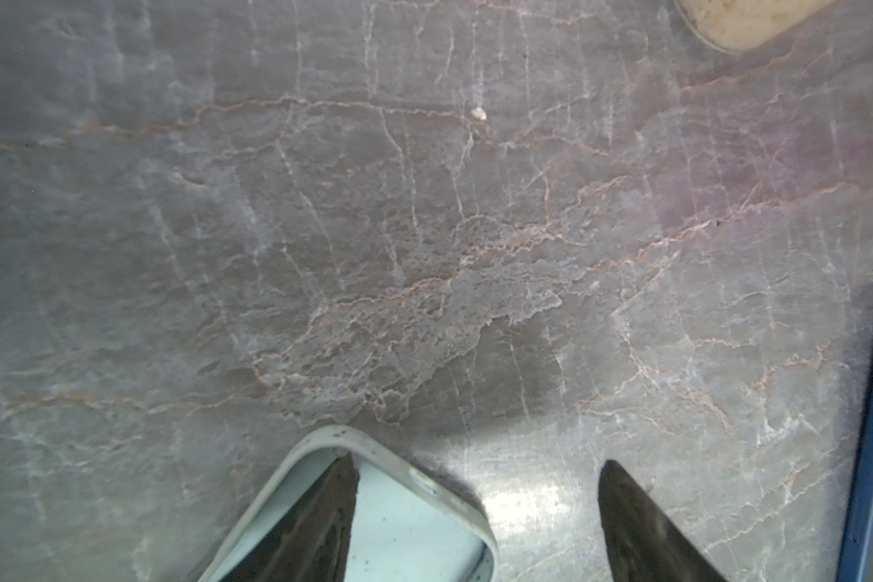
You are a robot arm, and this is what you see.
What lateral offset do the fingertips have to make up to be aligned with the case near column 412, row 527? left: 21 mm
